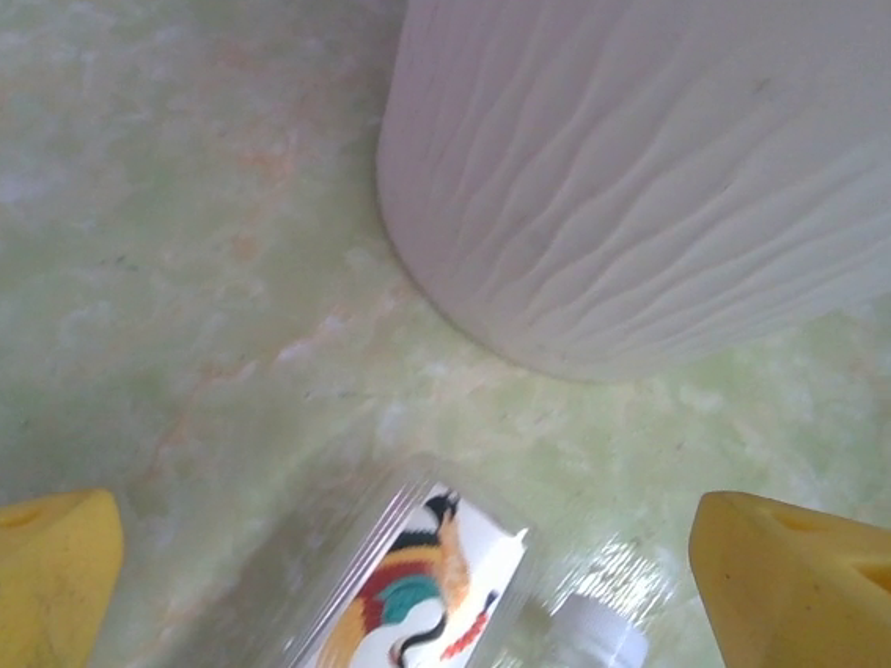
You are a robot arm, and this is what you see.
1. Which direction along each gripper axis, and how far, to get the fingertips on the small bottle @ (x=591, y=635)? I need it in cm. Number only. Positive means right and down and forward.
[6.7, 14.2, 6.4]
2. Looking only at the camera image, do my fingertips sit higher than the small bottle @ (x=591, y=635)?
yes
